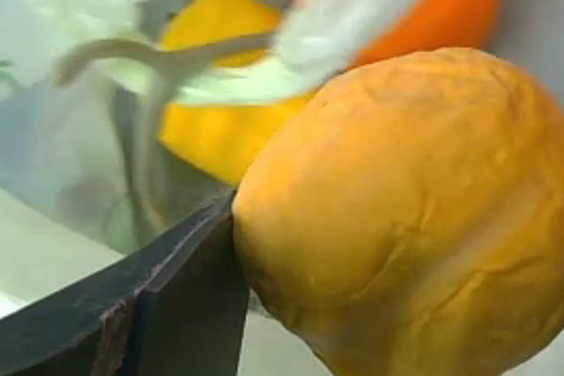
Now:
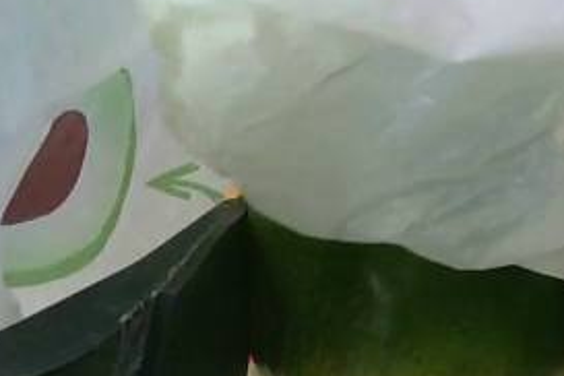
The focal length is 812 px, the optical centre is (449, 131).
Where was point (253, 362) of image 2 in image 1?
on the gripper
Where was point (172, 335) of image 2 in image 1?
on the gripper
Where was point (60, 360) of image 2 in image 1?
on the gripper
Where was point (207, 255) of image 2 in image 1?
on the gripper
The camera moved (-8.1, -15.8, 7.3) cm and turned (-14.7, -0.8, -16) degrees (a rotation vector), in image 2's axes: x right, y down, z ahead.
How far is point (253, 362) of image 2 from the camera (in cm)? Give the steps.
Match in image 1: it moves with the camera, so can't triangulate
Depth ≈ 13.1 cm
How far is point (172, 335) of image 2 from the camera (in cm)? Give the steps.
Match in image 1: it moves with the camera, so can't triangulate
Depth ≈ 9.5 cm
